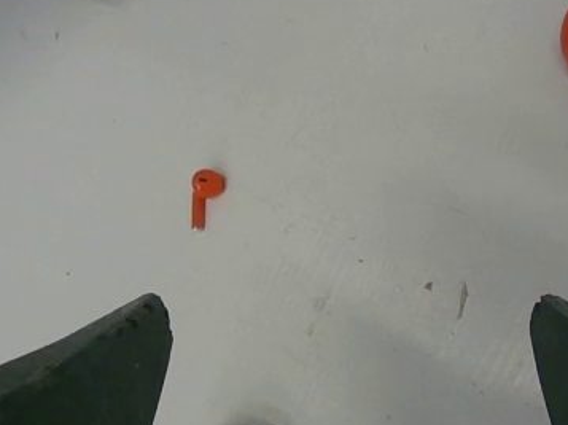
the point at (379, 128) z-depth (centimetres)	30.1
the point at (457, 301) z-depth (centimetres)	26.2
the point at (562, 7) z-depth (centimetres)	27.3
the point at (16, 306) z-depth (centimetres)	38.5
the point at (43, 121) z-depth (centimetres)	41.4
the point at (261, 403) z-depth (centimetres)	29.4
